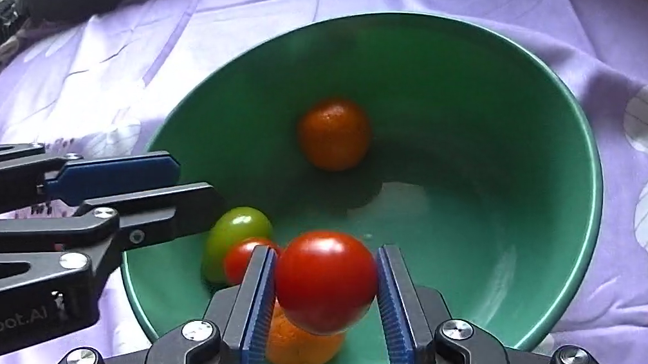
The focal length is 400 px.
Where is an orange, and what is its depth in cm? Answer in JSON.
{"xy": [334, 132], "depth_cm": 22.1}
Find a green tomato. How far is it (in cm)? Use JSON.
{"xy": [240, 224], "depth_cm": 20.2}
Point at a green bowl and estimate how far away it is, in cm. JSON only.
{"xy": [481, 169], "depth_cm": 20.6}
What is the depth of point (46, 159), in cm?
12.9
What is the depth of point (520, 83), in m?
0.170
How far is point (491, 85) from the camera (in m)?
0.188
